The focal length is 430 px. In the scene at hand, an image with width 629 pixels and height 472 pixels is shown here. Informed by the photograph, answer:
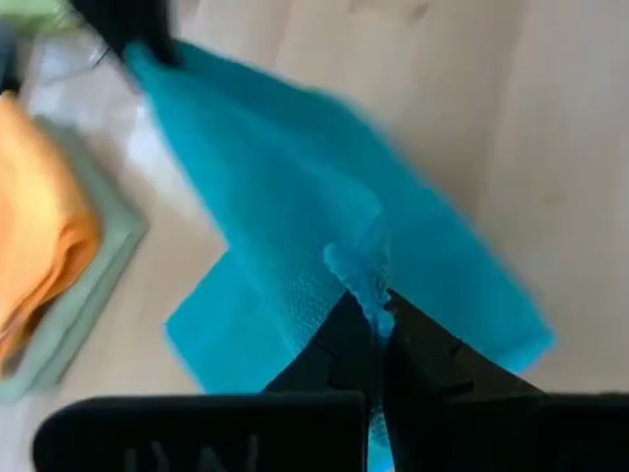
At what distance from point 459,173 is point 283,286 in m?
0.112

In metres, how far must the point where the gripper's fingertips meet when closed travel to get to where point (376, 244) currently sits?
0.018

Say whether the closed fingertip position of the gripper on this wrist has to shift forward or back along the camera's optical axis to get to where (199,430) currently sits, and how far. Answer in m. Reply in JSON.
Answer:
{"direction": "back", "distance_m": 0.074}

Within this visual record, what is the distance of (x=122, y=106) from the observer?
36.6 centimetres

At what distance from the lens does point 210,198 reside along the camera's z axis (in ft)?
0.399

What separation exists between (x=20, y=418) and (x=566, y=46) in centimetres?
47.6

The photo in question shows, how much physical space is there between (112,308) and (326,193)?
26.6 centimetres

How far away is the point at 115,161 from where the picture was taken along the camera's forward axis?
35.6 cm

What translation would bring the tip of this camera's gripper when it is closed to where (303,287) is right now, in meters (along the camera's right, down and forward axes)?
(-0.017, -0.006, 0.006)

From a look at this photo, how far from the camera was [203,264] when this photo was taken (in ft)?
0.901

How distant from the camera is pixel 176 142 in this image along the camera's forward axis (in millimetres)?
121

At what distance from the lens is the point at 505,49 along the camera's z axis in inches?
7.39

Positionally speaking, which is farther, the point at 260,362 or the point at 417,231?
the point at 260,362

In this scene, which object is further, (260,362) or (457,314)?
(260,362)

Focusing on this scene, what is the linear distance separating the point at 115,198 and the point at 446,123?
247 mm

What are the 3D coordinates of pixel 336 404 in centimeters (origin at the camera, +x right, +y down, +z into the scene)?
(0.2, 1.4, 3.5)

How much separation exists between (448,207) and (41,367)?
324 mm

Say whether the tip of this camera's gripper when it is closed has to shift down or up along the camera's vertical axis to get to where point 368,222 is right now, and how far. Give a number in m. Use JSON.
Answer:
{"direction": "up", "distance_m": 0.024}

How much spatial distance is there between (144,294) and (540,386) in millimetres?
255

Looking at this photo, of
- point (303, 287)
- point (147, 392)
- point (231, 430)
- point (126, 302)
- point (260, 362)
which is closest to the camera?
point (231, 430)

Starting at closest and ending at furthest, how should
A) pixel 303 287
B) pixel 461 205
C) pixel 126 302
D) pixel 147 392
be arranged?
pixel 303 287
pixel 461 205
pixel 147 392
pixel 126 302

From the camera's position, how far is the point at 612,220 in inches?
6.04

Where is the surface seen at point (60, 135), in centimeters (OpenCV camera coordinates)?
(-22.1, -8.7, 37.6)

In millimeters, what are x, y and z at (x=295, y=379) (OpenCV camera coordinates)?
(-3, 21, 62)

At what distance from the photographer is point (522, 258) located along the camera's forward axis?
16.9 centimetres

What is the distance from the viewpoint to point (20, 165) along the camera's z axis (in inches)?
14.10

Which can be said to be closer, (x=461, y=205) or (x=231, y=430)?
(x=231, y=430)
